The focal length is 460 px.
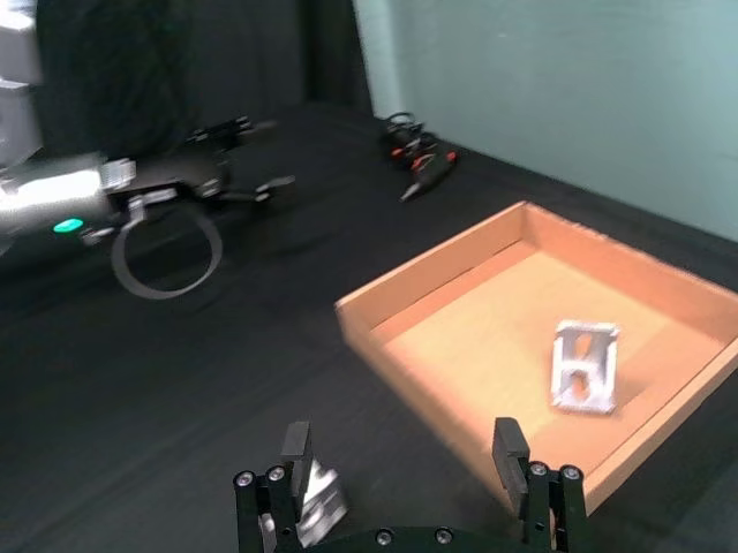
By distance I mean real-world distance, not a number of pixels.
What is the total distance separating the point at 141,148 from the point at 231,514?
2.462 feet

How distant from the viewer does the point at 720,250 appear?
0.383 m

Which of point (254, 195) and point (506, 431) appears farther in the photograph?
point (254, 195)

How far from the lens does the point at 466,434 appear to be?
0.247 m

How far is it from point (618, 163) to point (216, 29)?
2.370 ft

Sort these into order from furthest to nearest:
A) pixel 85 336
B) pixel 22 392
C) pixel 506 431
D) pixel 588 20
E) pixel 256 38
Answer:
1. pixel 256 38
2. pixel 588 20
3. pixel 85 336
4. pixel 22 392
5. pixel 506 431

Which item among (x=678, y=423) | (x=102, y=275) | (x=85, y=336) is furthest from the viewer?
(x=102, y=275)

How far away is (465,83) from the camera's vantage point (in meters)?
0.925

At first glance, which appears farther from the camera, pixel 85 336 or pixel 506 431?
pixel 85 336

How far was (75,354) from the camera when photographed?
1.275 ft

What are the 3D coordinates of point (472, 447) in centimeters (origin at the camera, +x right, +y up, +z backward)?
(5.7, -9.4, -24.8)

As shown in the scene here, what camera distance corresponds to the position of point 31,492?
0.293 meters

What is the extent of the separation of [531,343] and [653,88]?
52.4 cm

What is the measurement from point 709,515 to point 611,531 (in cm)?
5.1

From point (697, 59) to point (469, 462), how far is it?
2.037 feet

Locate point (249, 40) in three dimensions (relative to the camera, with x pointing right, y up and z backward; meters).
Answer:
(-0.215, 0.431, -0.820)

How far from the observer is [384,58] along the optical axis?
1062 mm

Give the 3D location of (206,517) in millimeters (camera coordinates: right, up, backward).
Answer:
(-94, -141, -264)

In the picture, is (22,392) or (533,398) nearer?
(533,398)

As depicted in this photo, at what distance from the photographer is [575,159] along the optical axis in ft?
2.603

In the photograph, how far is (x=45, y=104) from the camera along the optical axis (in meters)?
0.729

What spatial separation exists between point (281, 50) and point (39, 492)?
31.09 inches

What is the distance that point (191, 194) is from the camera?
37.4 cm
